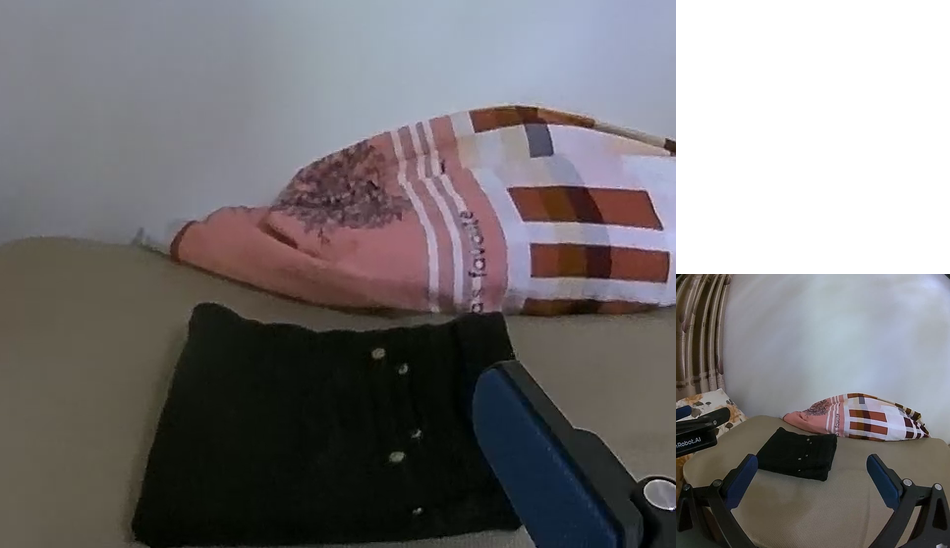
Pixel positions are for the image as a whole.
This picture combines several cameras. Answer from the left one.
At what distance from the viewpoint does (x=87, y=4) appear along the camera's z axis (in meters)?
0.641

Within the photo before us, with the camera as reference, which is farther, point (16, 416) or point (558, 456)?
point (16, 416)

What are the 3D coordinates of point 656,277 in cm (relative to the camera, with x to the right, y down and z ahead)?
(33.3, 1.5, 56.9)

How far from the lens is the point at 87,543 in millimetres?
337

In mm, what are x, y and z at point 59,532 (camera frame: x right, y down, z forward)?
(-170, 177, 340)

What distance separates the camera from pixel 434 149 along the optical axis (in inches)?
27.43

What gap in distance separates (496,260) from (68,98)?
22.14 inches

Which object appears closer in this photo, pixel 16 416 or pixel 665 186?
pixel 16 416

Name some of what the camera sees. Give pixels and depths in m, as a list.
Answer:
- plaid pillow [538,209]: 0.574 m
- black pants [327,430]: 0.410 m

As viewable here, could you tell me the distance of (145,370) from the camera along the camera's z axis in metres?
0.496

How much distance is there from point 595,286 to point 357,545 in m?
0.347

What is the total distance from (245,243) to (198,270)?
0.073 meters

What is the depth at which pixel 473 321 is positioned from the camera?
472 mm

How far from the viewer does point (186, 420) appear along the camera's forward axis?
41.3 cm

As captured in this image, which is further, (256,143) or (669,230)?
(256,143)

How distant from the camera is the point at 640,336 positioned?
1.838ft

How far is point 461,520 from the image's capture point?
0.358 m

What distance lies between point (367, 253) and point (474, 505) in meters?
0.271
